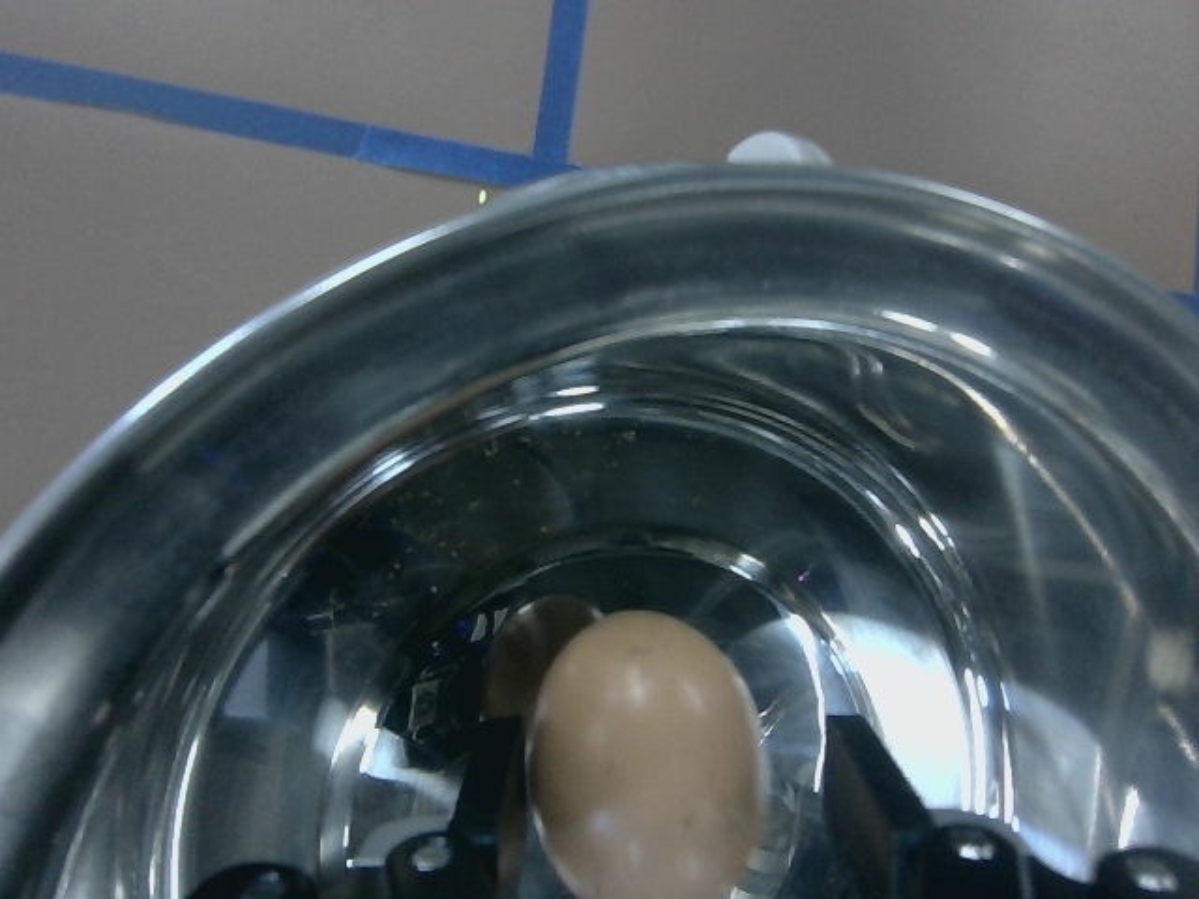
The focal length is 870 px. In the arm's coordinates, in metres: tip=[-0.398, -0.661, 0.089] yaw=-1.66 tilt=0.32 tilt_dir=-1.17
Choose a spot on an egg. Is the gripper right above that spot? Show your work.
Egg: at (647, 768)
Where the gripper would land: (671, 763)
Offset right in the image ~ -0.005 m
Offset up in the image ~ -0.001 m
Image right, in the arm's axes = (cos(yaw), sin(yaw)) = (cos(-1.66), sin(-1.66)) = (-0.089, -0.996)
Image up, in the arm's axes = (-sin(yaw), cos(yaw)) = (0.996, -0.089)
Move = offset right * image right + offset up * image up = -0.005 * (-0.089, -0.996) + (-0.001) * (0.996, -0.089) = (-0.001, 0.005) m
New position = tip + move = (-0.398, -0.661) + (-0.001, 0.005) = (-0.399, -0.656) m
Distance to move = sqrt((-0.001)**2 + 0.005**2) = 0.005 m
Lined up (within 0.02 m)? 0.005 < 0.02, so yes
